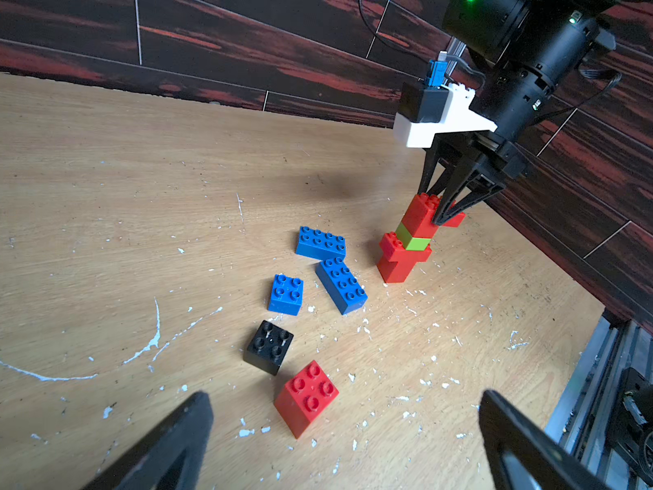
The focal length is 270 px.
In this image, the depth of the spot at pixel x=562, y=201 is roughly 0.624 m.
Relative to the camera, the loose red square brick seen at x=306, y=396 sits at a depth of 0.205 m.
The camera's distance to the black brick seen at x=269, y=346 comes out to 0.240 m.
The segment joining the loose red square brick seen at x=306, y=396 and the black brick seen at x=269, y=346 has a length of 0.055 m.
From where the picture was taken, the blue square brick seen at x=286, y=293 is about 0.282 m away.
